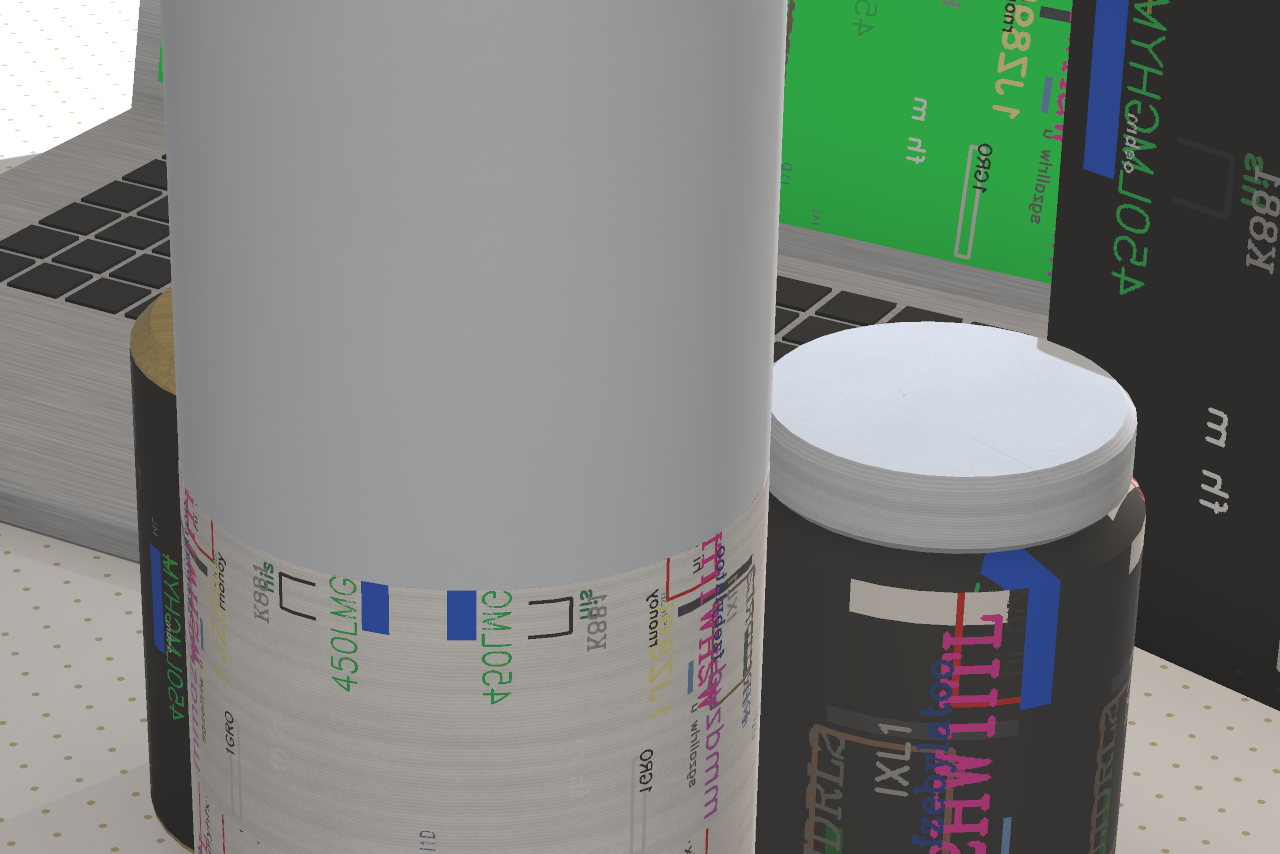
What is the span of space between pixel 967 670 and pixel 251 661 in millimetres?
161

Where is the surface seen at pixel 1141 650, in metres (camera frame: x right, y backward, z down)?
(0.112, -0.799, 0.050)

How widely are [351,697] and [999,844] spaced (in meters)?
0.18

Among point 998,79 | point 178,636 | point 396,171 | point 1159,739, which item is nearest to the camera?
point 396,171

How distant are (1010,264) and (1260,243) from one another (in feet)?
0.65

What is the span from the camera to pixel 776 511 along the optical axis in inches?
25.14

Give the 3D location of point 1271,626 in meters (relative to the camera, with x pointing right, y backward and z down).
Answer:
(0.136, -0.769, 0.043)

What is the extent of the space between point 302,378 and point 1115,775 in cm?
23.3

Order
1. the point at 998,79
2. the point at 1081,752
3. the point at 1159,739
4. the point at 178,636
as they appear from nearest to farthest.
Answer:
1. the point at 1081,752
2. the point at 178,636
3. the point at 1159,739
4. the point at 998,79

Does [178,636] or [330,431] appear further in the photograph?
[178,636]

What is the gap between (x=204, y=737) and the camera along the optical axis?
534 mm

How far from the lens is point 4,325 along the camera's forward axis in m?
0.92

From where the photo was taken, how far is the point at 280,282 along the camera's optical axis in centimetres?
48.2

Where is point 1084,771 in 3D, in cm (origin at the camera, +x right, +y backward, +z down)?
(8.1, -64.9, 6.3)

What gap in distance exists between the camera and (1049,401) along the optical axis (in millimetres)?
644

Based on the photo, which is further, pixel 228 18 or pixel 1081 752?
pixel 1081 752

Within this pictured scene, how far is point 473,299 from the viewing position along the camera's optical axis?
1.559 ft

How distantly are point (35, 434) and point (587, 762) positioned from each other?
37.8 centimetres

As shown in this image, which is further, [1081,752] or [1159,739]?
[1159,739]

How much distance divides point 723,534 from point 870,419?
128 mm

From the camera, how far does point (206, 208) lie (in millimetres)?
489

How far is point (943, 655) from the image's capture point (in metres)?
0.63

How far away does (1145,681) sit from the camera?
78.7 cm
